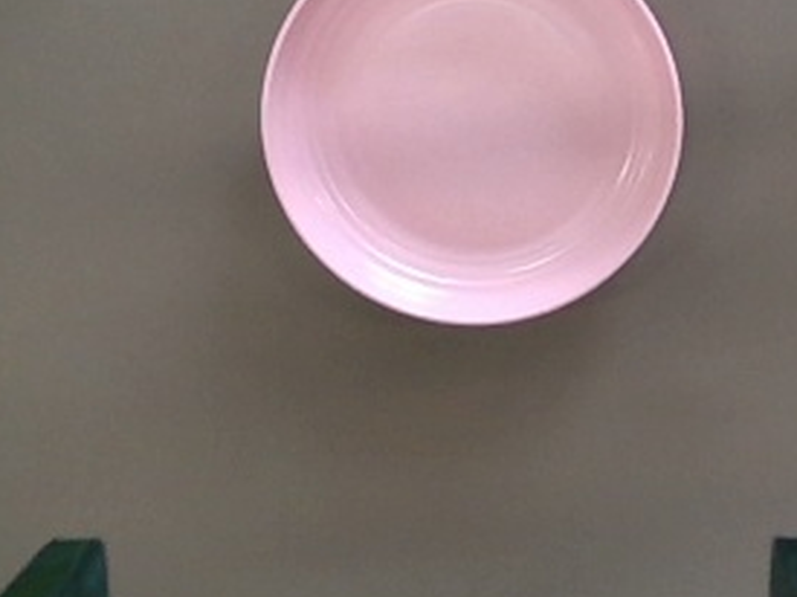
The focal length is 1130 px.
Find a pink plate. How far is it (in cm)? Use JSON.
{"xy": [468, 111], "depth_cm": 55.2}
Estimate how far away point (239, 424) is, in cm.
59.1
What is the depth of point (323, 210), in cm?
55.1
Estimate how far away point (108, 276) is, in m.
0.57
